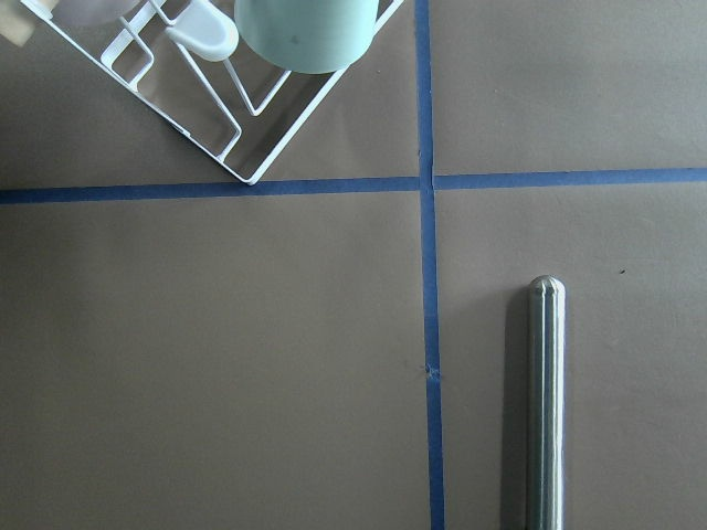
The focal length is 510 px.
[request] How far away from the viewer does the surface at (x=74, y=216) sit? A rough figure will do. Write numbers in words.
[reply] Thirty-five centimetres
[request] How far away from the viewer does the surface at (x=370, y=241) sit? A rough figure will do. Write numbers in words.
[reply] Thirty-six centimetres
[request] How far away from the viewer does the surface at (x=592, y=260) sit? A rough figure will do. Write numbers in words.
[reply] Thirty-six centimetres
[request] How far away from the viewer does the surface at (x=371, y=285) sit? A rough figure will do. Write numbers in words.
[reply] Thirty-six centimetres
[request] How far away from the viewer does the surface at (x=95, y=151) sit? A rough figure will do. Write numbers in words.
[reply] Thirty-five centimetres
[request] How far away from the viewer does the surface at (x=190, y=480) sit? A rough figure will do. Write numbers in words.
[reply] Thirty-six centimetres
[request] Depth to the surface at (x=203, y=511), please. A rough figure will do. Write numbers in words.
[reply] Thirty-six centimetres
